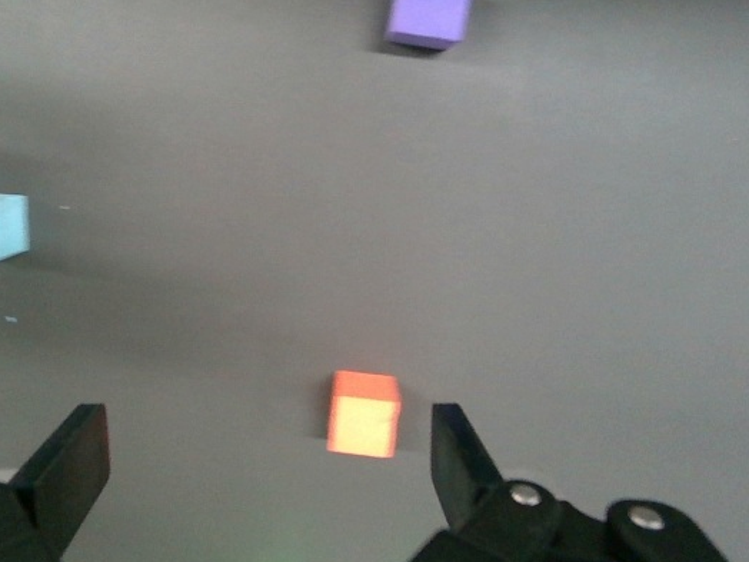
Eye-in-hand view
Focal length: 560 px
For the orange block located at (366, 398), is its width over 6 inches? Reply YES or NO. Answer: NO.
What's the camera depth reading for the orange block located at (366, 398) in inches? Number only. Answer: 22.3
